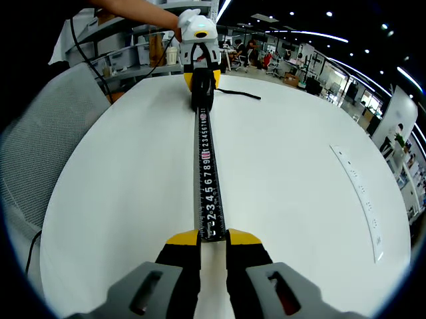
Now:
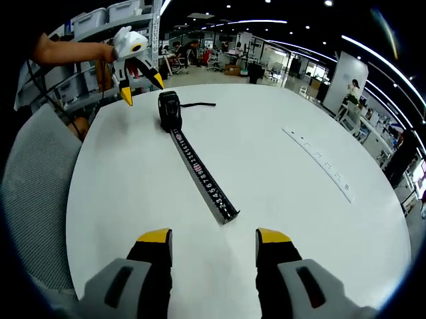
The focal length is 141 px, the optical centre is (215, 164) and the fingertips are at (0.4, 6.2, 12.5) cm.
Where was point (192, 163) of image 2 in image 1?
[202, 148]
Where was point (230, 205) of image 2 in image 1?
[221, 219]
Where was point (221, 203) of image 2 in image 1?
[212, 211]
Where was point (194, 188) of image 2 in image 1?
[190, 179]
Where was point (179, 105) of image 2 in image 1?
[215, 84]
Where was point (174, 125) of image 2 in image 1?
[203, 104]
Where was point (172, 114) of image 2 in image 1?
[202, 89]
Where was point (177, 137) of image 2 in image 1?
[201, 116]
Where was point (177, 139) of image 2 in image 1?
[199, 119]
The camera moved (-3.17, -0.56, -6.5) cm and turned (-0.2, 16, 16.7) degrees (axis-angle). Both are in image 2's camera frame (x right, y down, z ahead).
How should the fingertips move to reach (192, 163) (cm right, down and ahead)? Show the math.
Match in image 1: (202, 148)
Lens distortion: small
Corrected for the turn = (202, 148) rotated by (0.2, -16, -16.7) degrees = (156, 157)
Shift in x = 156 - 192 = -36 px
Pixels from centre = 156 - 215 = -59 px
Depth = (focal length * move right - pixels from centre * move ahead) / shift = (141 * (-3.17) - (-59) * (-6.5)) / (-36) = (-446.97 - 383.5) / (-36) = -830.47 / (-36) = 23.1 cm
Right of the camera = (x - centre x) * depth / focal length = (192 - 215) * 23.1 / 141 = -3.8 cm
Down from the camera = (y - centre y) * depth / focal length = (163 - 164) * 23.1 / 141 = -0.2 cm
Offset = (right, down, depth) - fingertips = (-3.8, -0.2, 23.1) - (0.4, 6.2, 12.5) = (-4.2, -6.4, 10.6) cm
Between the fingers? no
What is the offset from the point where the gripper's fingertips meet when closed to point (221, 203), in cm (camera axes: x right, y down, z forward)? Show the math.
Match in image 1: (212, 211)
Lens distortion: small
Corrected for the turn = (212, 211) rotated by (0.2, -16, -16.7) degrees = (186, 217)
Shift in x = 186 - 221 = -35 px
Pixels from centre = 186 - 215 = -29 px
Depth = (focal length * move right - pixels from centre * move ahead) / shift = (141 * (-3.17) - (-29) * (-6.5)) / (-35) = (-446.97 - 188.5) / (-35) = -635.47 / (-35) = 18.2 cm
Right of the camera: about 0.9 cm
Down from the camera: about 5.1 cm
Offset = (right, down, depth) - fingertips = (0.9, 5.1, 18.2) - (0.4, 6.2, 12.5) = (0.5, -1.1, 5.7) cm
Between the fingers? no
